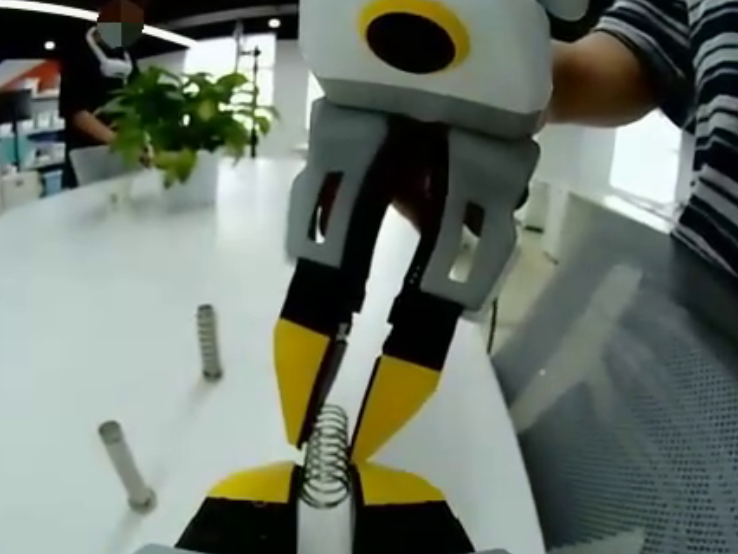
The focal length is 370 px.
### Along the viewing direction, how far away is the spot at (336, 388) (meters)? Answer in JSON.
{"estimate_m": 0.255}

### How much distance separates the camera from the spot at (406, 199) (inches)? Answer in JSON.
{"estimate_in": 6.0}

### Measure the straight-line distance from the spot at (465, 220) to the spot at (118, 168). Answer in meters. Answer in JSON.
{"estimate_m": 1.429}

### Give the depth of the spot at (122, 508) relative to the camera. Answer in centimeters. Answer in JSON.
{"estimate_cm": 13.0}

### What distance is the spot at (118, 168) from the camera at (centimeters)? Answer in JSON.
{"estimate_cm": 110.1}

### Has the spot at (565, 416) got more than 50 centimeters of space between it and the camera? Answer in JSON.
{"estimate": false}

